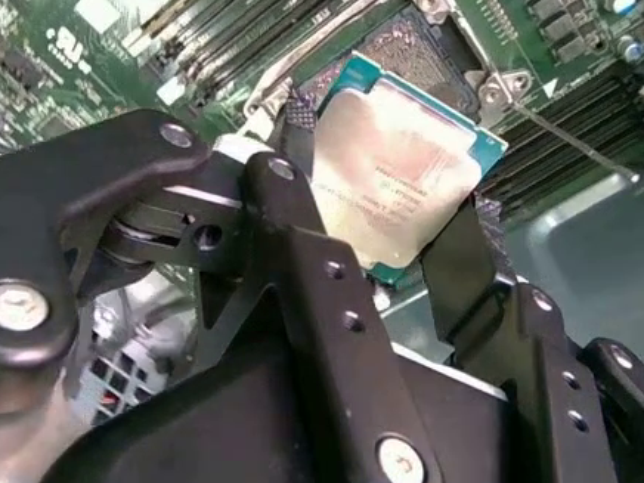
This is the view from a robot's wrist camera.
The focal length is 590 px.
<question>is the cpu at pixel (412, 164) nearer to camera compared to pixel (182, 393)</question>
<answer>no</answer>
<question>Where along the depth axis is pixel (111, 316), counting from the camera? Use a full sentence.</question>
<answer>Pixel (111, 316) appears at a camera distance of 33.0 cm.</answer>
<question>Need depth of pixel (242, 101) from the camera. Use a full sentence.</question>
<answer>Pixel (242, 101) appears at a camera distance of 24.1 cm.</answer>
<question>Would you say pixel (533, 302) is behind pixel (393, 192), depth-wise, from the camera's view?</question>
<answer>no</answer>
